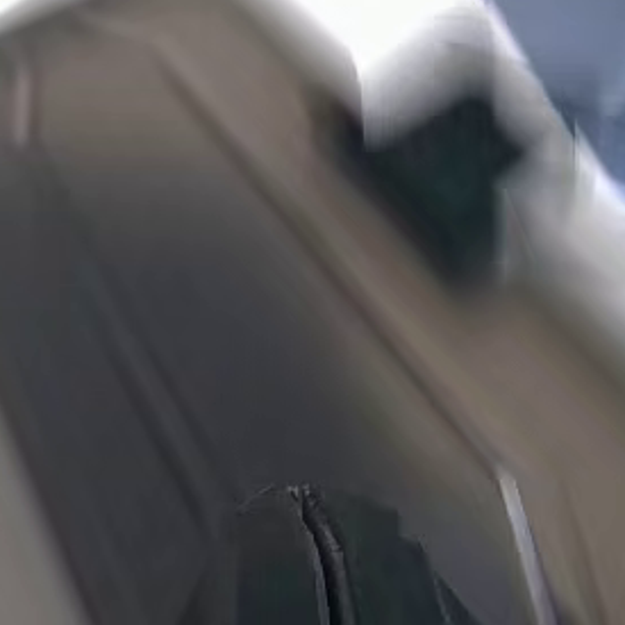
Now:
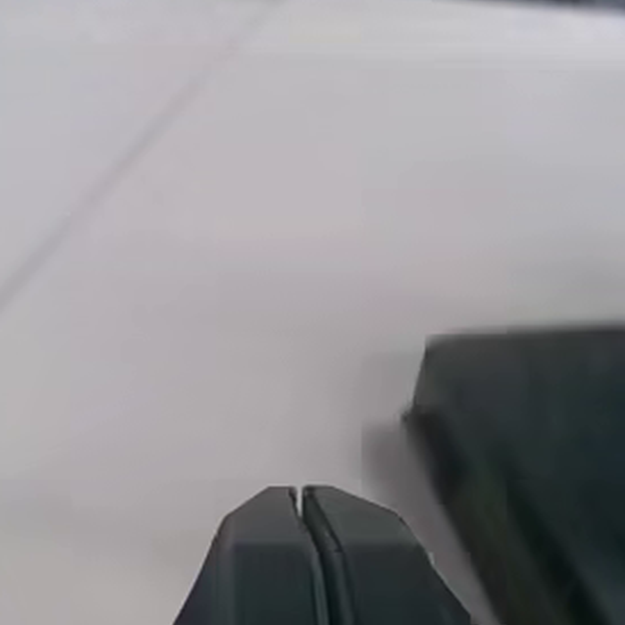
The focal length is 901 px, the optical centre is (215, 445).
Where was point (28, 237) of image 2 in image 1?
out of view
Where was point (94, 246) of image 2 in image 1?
out of view
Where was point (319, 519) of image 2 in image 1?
on the gripper
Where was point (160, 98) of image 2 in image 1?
out of view
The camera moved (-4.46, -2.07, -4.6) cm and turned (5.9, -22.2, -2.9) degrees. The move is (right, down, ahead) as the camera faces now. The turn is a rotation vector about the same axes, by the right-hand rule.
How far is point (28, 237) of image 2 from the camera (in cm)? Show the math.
Same point in image 1: out of view, so can't triangulate
Estimated depth ≈ 35.8 cm
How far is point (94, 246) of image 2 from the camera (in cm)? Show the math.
Same point in image 1: out of view, so can't triangulate
Estimated depth ≈ 35.2 cm
